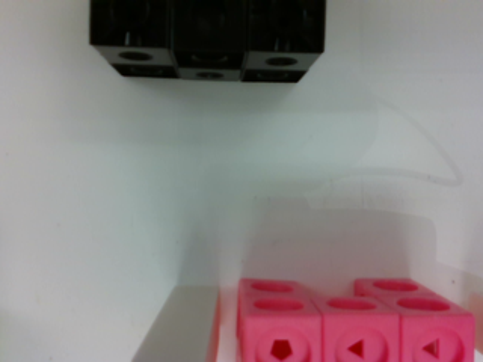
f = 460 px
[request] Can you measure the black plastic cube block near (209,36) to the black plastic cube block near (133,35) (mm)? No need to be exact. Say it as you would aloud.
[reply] Eighteen millimetres.
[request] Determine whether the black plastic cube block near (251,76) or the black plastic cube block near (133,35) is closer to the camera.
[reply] The black plastic cube block near (133,35).
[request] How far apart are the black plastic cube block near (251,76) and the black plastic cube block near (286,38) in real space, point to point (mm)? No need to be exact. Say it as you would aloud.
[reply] Twenty-eight millimetres.
